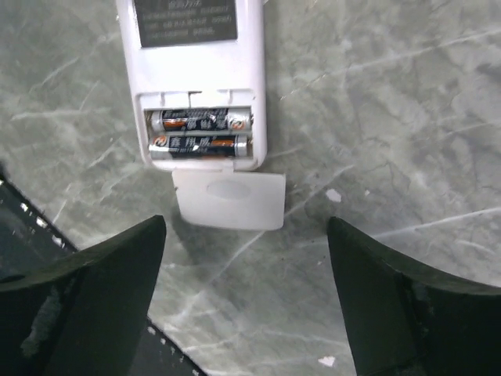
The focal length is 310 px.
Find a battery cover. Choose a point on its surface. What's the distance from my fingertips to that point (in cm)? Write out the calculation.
Where the fingertips would meet: at (245, 225), depth ≈ 14.9 cm
Battery cover: at (225, 200), depth ≈ 14.2 cm
Forward = object depth - fingertip depth = 14.2 - 14.9 = -0.7 cm
Right of the fingertips ≈ -0.9 cm
Down from the fingertips ≈ -1.2 cm
Straight-line distance = sqrt(forward^2 + right^2 + down^2) = sqrt((-0.7)^2 + (-0.9)^2 + (-1.2)^2) = 1.7 cm
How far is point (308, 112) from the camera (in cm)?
13.4
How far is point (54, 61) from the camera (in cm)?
13.8
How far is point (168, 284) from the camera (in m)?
0.176
